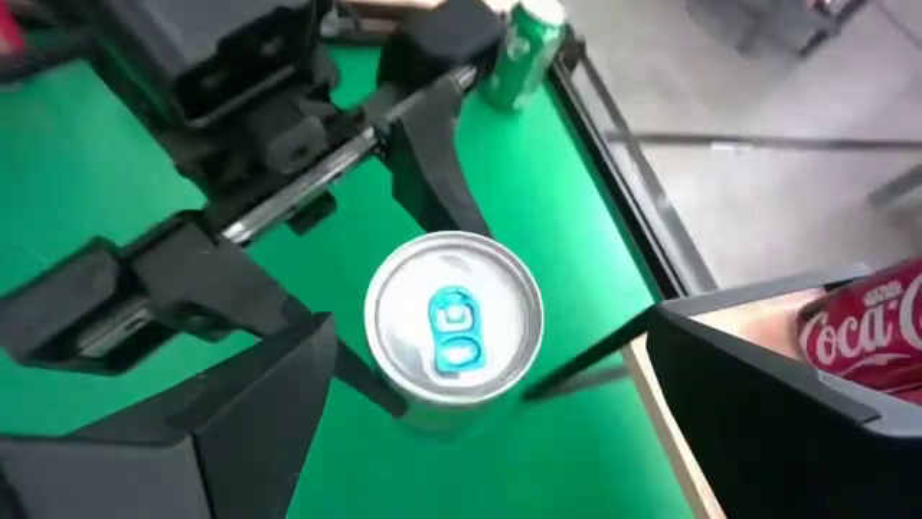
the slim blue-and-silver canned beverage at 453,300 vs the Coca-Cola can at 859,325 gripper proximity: The slim blue-and-silver canned beverage
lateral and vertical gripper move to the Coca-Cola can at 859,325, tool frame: Right by 8.9 inches; down by 3.1 inches
